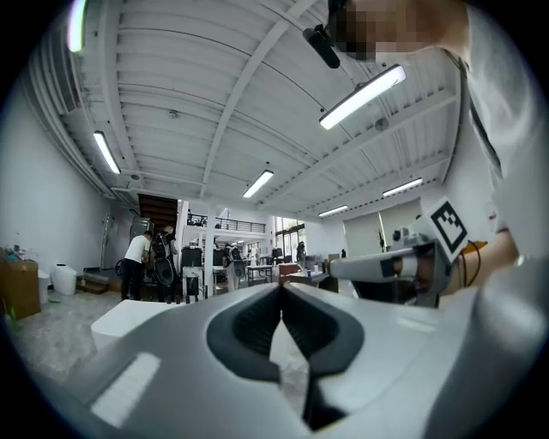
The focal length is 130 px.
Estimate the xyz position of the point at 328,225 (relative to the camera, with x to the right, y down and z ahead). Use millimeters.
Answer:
(2205, 333, 5434)

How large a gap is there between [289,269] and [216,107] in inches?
181.65

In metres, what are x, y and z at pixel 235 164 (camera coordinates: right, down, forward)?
(-0.858, -1.083, 2.401)

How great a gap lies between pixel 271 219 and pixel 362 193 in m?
3.541

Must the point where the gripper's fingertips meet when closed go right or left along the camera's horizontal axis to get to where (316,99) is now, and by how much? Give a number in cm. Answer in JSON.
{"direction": "right", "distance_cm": 46.1}

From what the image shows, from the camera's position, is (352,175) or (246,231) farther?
(246,231)

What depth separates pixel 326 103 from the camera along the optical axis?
50.31 inches

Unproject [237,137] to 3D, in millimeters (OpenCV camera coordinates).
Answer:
(-650, -1275, 1794)

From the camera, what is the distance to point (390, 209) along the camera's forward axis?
159.60 inches

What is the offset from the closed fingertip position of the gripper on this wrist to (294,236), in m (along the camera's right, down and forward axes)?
(0.664, 0.692, 5.202)

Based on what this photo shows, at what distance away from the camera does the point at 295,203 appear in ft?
14.526

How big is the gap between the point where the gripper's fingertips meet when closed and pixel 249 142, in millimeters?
2275

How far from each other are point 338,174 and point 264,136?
196.0cm

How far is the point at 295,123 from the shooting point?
63.13 inches

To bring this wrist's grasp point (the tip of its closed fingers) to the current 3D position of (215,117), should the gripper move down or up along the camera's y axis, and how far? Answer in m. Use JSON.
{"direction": "up", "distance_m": 1.436}

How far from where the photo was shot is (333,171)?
2.712 meters

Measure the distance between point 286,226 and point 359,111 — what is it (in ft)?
15.158

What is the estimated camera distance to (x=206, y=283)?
110.92 inches

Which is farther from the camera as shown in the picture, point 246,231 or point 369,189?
point 246,231

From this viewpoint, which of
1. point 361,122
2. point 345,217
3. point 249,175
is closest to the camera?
point 361,122

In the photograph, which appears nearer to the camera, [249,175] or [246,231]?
[249,175]

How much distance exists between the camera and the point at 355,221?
493.9 cm

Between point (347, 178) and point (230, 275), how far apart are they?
12.314 ft

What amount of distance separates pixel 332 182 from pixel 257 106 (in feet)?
8.282

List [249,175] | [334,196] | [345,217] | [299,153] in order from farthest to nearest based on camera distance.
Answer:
[345,217], [334,196], [249,175], [299,153]

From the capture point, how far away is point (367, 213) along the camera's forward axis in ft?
14.868

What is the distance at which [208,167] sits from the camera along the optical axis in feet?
7.214
